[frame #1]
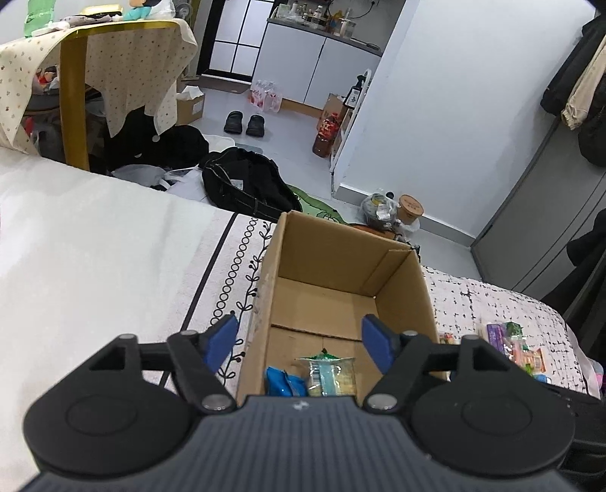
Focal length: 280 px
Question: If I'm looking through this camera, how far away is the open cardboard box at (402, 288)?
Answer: 310 mm

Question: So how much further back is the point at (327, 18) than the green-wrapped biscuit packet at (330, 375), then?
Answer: 1580 mm

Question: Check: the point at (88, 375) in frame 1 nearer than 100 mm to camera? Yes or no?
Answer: yes

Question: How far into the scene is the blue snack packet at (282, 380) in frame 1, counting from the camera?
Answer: 228 mm

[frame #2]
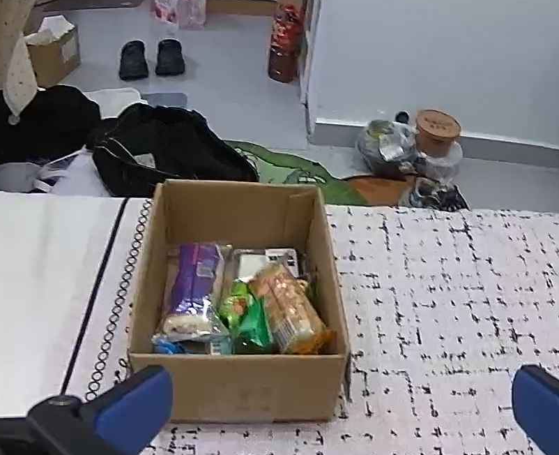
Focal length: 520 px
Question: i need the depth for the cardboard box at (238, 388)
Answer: 359 mm

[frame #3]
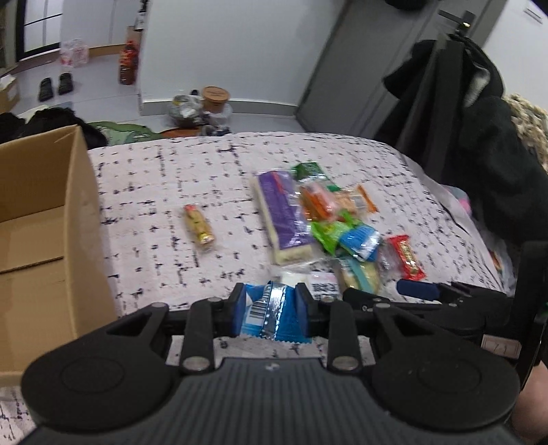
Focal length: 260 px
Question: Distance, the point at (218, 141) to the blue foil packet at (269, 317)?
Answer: 281 mm

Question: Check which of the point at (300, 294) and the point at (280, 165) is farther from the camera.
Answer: the point at (280, 165)

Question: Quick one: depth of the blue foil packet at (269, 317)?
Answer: 136 mm

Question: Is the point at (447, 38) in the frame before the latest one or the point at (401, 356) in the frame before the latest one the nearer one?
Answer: the point at (401, 356) in the frame before the latest one

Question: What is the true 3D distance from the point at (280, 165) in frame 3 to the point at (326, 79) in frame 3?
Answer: 1173 mm

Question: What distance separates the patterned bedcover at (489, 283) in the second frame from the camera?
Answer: 538 mm

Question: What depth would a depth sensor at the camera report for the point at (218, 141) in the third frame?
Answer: 344 mm

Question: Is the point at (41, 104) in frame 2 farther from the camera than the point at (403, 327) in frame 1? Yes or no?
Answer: yes

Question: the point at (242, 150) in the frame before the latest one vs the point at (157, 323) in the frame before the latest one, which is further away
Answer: the point at (242, 150) in the frame before the latest one

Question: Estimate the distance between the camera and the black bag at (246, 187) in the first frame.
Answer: 902 mm

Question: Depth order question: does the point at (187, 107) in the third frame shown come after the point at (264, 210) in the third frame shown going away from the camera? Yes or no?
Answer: yes

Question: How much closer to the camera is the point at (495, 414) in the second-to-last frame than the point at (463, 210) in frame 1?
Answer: 967 mm

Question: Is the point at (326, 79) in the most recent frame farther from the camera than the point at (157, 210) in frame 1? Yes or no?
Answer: yes

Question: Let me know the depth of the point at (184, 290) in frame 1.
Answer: 304 mm

